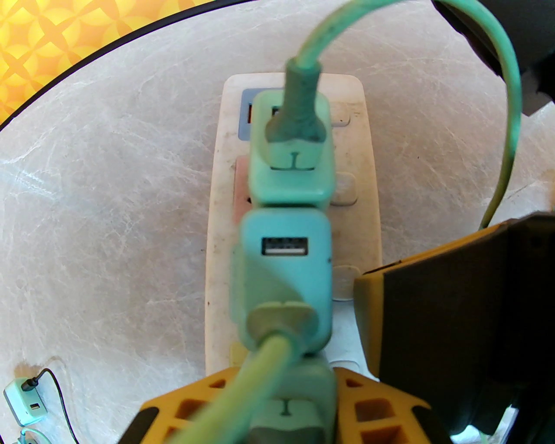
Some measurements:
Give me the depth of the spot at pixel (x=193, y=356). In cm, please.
15 cm.
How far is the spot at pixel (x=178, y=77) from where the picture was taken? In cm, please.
19 cm.
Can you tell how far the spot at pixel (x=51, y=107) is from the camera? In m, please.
0.22 m.
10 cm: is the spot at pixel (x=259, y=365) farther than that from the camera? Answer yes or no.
No.
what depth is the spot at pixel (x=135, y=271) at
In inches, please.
6 in.
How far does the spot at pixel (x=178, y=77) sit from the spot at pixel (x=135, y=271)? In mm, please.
148 mm.
